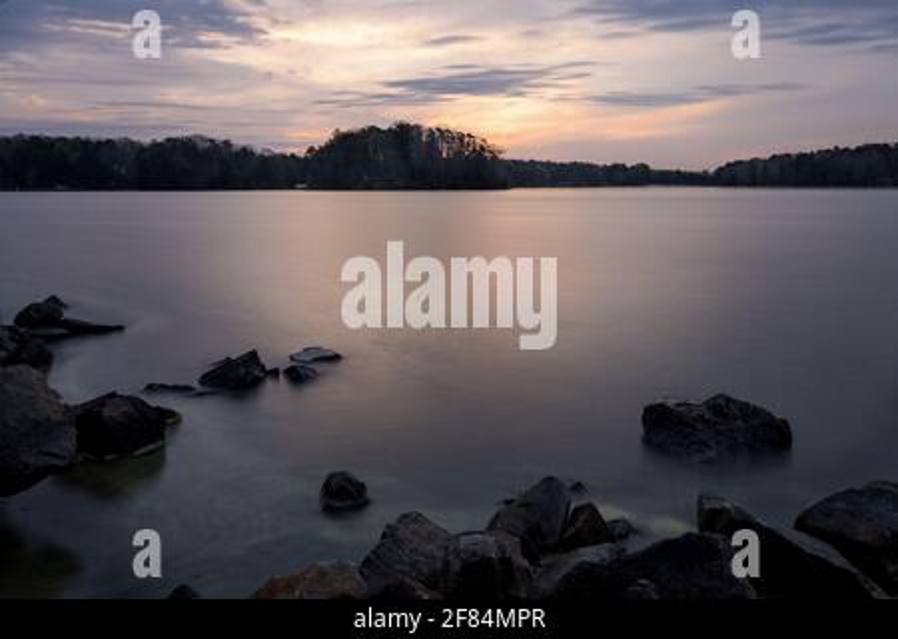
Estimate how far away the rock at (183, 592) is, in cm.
1034.0
